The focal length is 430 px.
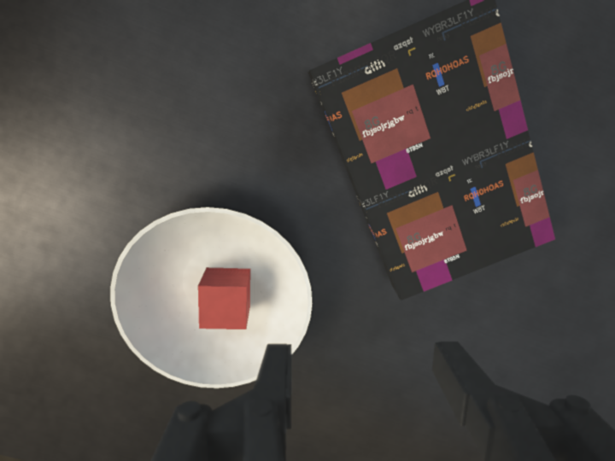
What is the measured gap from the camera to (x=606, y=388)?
0.41 meters

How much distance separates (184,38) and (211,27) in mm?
21

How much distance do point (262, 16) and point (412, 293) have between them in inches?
9.23

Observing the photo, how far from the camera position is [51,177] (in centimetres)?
32.6

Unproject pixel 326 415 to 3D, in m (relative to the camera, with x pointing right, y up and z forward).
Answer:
(0.018, -0.176, 0.405)

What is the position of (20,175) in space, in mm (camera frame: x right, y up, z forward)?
(-218, 42, 325)

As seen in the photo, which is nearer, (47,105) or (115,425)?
(47,105)

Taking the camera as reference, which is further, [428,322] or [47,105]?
[428,322]

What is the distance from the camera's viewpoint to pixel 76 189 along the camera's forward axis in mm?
330

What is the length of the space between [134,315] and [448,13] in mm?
313

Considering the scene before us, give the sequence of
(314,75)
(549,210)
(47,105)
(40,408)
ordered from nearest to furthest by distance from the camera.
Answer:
(314,75)
(47,105)
(549,210)
(40,408)

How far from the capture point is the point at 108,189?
33.1 centimetres

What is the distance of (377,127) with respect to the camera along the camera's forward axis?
0.30 m

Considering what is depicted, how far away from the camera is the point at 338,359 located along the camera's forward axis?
0.39 meters

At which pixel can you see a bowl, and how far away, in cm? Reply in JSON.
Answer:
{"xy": [171, 295], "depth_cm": 35.4}

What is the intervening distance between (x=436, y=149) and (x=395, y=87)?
53mm

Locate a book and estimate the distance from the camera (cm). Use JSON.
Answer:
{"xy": [437, 147], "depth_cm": 30.5}

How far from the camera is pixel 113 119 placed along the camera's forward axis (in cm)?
31.6

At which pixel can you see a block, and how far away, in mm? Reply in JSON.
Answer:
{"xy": [224, 298], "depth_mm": 319}

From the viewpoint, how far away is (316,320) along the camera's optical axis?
374mm
